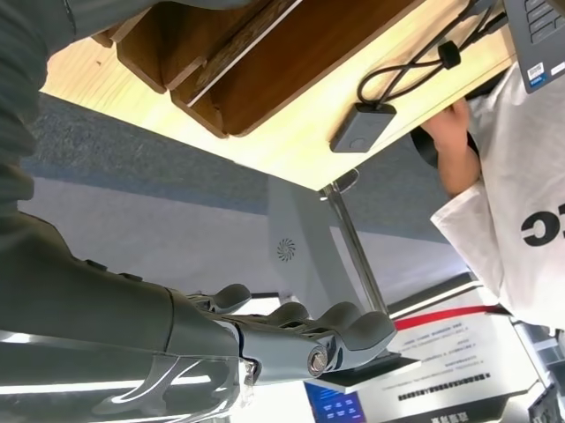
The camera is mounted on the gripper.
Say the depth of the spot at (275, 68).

6.9 inches

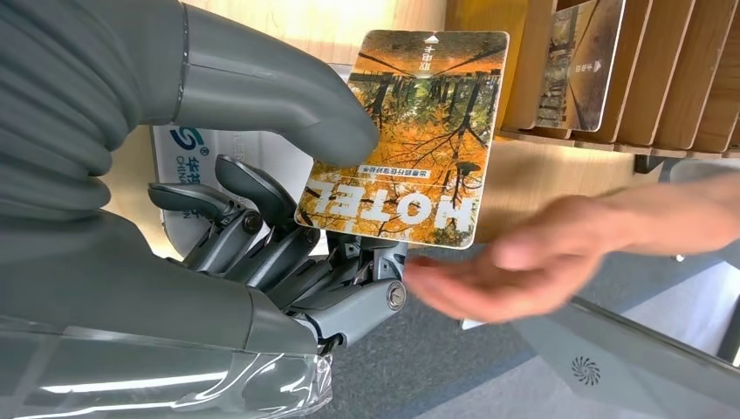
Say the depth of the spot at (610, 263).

80.0 inches

